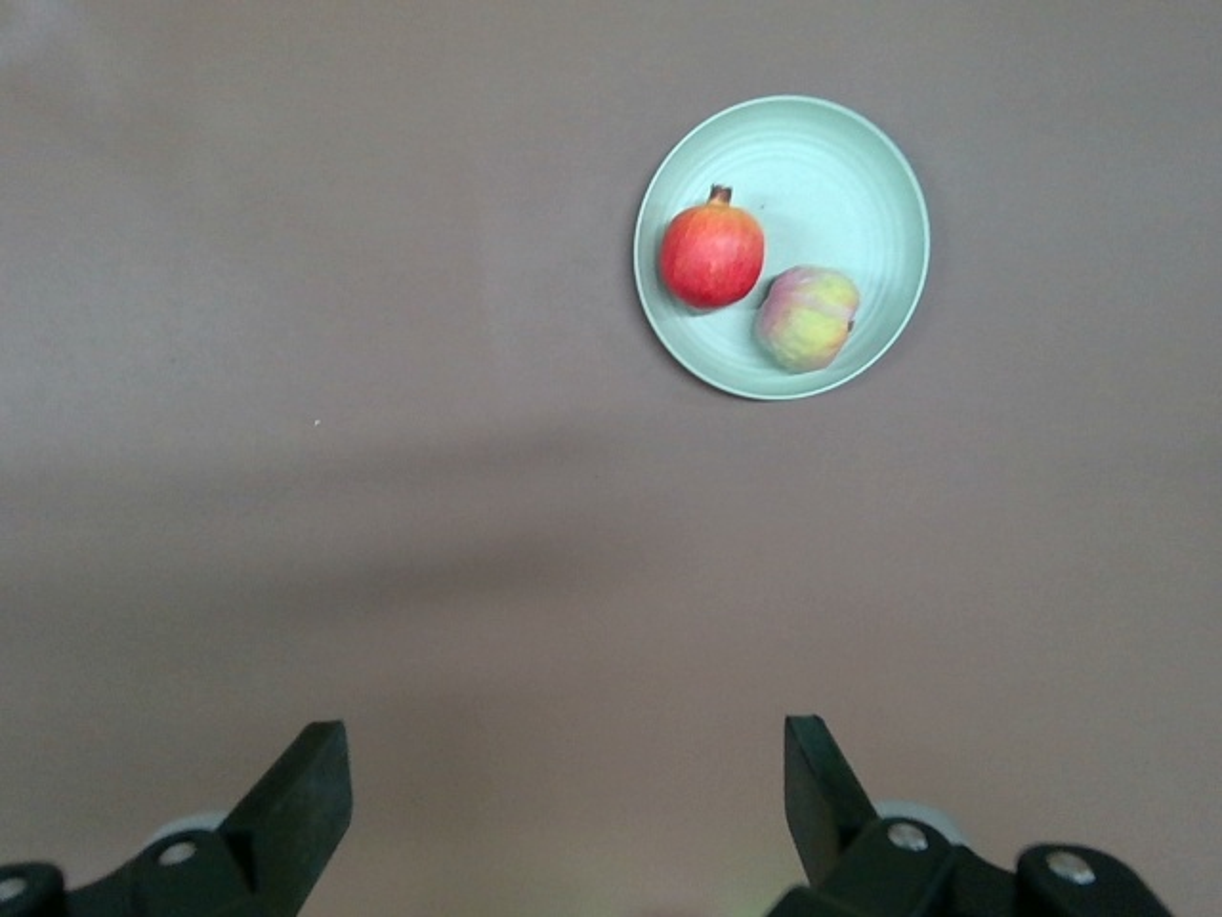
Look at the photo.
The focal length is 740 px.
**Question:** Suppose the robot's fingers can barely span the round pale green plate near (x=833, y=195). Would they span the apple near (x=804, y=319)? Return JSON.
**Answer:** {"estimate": "yes"}

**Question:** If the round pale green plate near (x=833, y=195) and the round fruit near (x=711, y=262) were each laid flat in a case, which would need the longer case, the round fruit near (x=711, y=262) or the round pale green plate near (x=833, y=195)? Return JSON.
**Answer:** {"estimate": "the round pale green plate"}

